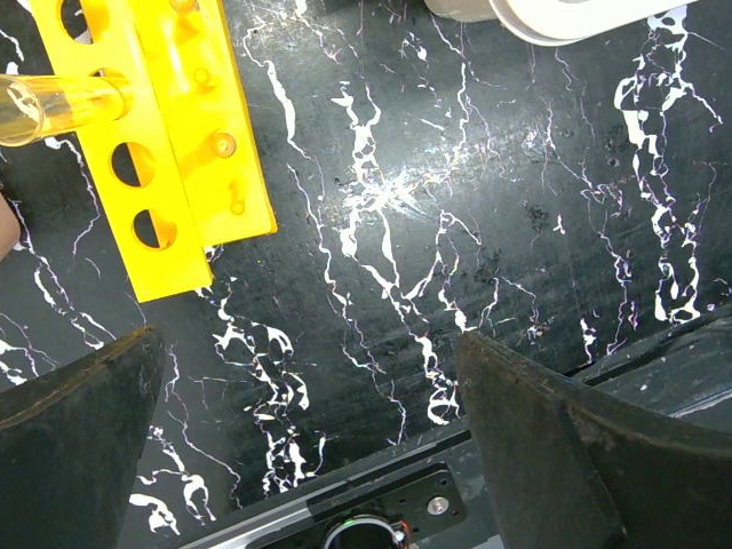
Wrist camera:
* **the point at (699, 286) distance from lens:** 43.5 centimeters
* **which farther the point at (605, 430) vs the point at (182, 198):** the point at (182, 198)
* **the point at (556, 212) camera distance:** 38.1 centimeters
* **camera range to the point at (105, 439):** 10.3 centimeters
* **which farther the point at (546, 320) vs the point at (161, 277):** the point at (546, 320)
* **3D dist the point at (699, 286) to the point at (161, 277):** 42.4 centimeters
